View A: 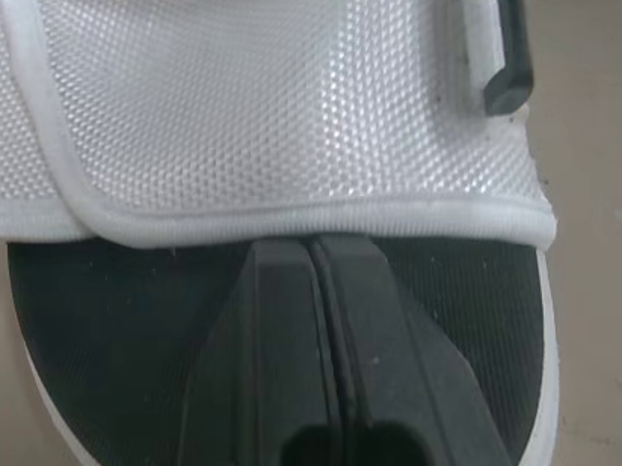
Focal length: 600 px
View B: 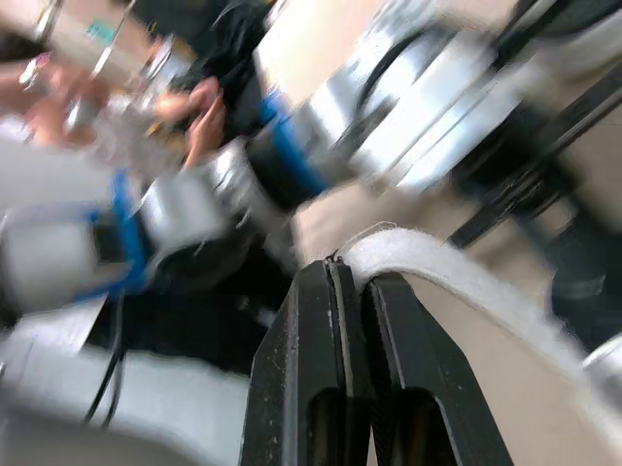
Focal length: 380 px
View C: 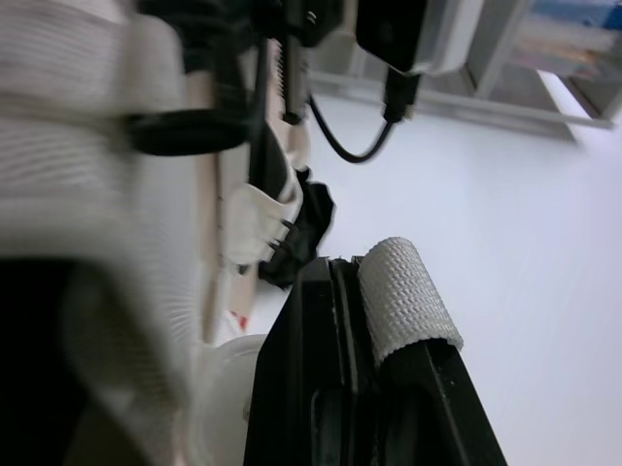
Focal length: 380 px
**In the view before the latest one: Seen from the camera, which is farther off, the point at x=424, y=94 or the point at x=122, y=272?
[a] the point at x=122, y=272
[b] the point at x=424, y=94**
a

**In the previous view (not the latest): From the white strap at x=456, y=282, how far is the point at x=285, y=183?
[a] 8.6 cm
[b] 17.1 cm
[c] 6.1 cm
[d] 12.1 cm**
b

